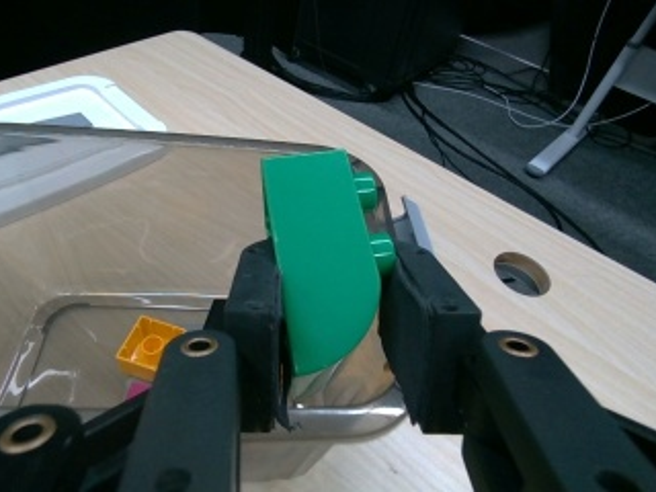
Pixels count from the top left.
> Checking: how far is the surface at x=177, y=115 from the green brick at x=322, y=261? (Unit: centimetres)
44.6 centimetres
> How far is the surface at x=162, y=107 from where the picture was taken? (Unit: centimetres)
48.3 centimetres
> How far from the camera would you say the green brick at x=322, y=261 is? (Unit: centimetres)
8.9 centimetres
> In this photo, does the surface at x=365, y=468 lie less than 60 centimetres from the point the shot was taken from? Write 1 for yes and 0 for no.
1
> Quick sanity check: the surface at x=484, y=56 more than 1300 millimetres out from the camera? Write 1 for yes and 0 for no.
1
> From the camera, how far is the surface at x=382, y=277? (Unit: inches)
3.7 inches
